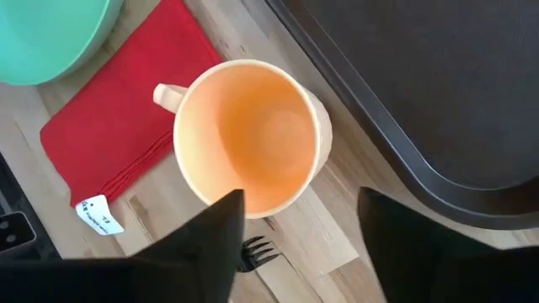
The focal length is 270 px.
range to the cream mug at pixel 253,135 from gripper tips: 131 millimetres
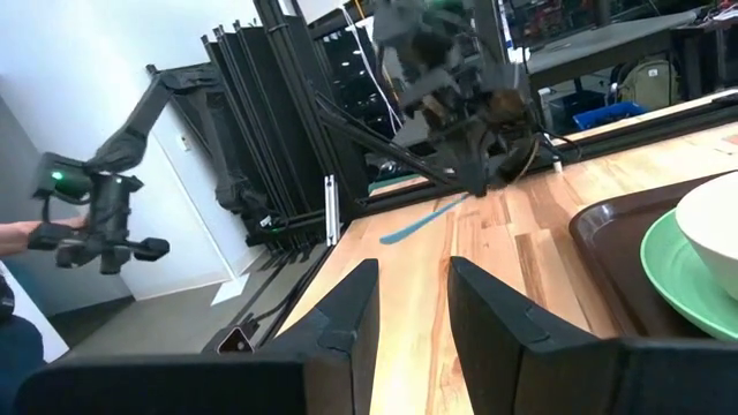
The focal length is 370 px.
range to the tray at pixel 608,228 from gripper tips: 420 millimetres
